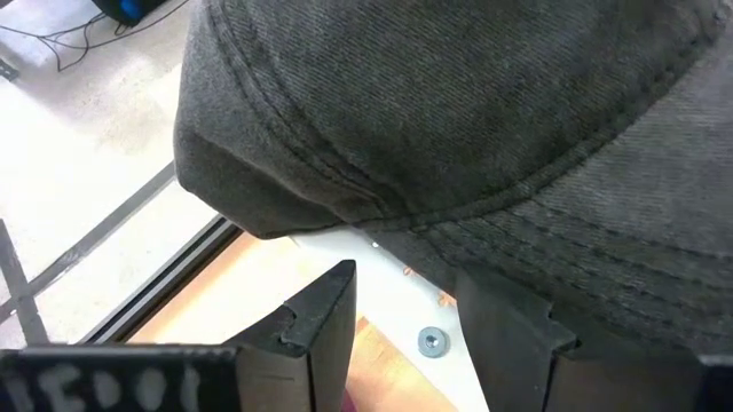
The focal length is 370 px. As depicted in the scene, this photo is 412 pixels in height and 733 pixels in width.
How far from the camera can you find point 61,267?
1347 millimetres

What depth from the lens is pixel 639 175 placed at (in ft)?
0.268

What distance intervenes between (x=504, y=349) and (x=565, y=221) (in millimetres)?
33

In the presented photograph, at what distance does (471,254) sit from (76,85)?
237.3 centimetres

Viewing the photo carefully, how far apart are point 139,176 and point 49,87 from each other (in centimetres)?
95.6

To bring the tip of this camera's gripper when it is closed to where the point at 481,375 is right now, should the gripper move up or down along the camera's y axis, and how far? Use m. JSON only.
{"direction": "down", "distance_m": 0.020}

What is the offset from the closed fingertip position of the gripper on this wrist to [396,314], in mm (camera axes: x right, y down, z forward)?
(-1, 16, 14)

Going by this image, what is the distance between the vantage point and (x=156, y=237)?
51.18 inches

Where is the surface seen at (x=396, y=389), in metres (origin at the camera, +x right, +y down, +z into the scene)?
(0.019, 0.124, 0.253)

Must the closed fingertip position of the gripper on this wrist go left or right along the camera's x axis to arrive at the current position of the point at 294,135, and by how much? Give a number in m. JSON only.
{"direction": "left", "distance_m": 0.028}

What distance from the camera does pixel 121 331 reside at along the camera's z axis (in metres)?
0.305

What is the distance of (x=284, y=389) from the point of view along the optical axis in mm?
52

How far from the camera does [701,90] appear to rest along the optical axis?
79 millimetres

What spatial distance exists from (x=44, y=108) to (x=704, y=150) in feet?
8.051

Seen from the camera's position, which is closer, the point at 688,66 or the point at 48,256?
the point at 688,66

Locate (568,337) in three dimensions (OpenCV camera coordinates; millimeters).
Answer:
(34, 22, 62)

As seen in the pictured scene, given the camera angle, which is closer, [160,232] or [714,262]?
[714,262]

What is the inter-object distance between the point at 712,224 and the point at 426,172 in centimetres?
6.1

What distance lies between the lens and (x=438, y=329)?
11.8cm

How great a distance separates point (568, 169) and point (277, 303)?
25.9 centimetres

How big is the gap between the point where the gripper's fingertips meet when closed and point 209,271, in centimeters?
26.6

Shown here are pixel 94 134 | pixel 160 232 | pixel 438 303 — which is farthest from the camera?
pixel 94 134

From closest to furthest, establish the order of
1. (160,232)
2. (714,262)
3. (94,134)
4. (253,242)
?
1. (714,262)
2. (253,242)
3. (160,232)
4. (94,134)

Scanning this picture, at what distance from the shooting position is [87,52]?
6.352 ft

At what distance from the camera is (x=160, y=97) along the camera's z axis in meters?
1.654

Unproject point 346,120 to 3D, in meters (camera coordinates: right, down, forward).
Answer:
(-0.005, -0.020, 0.085)

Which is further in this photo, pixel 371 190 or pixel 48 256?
pixel 48 256
